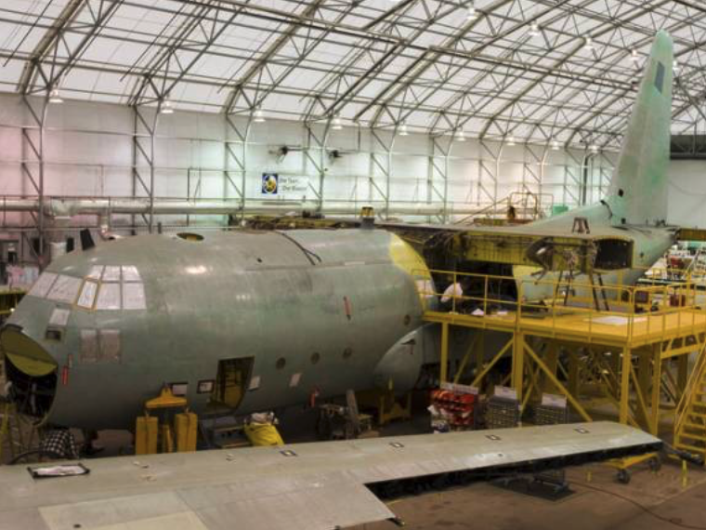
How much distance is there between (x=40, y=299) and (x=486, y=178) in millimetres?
52668

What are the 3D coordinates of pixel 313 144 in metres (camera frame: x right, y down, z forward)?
(-2.46, -7.49, 53.25)

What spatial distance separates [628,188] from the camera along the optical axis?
3063 cm

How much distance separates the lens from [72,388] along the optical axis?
55.2 feet

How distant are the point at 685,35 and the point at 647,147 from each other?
104ft

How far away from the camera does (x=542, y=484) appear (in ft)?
63.5

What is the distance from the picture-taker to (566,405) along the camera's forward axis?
2124 centimetres

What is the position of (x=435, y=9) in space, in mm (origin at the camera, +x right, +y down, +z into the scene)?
(4328, -13432, 45131)

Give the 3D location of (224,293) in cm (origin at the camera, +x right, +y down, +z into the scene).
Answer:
(-281, 62, 1866)

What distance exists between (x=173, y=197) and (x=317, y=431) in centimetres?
2588

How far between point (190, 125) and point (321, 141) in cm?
974

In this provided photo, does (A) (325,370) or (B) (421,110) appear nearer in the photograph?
(A) (325,370)

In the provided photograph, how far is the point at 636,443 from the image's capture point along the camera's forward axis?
1570 centimetres

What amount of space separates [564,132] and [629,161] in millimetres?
43477

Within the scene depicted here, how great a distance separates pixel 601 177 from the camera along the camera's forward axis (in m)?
79.5

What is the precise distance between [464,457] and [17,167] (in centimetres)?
3197

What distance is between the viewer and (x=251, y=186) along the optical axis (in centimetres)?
4961

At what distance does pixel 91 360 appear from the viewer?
16848 mm

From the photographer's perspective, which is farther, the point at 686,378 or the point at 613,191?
the point at 613,191

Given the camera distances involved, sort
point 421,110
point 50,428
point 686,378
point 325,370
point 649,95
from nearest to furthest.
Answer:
point 50,428
point 325,370
point 686,378
point 649,95
point 421,110

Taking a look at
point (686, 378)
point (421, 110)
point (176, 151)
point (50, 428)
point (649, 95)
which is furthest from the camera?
point (421, 110)

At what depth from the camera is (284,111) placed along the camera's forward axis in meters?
50.5

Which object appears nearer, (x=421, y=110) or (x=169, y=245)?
(x=169, y=245)
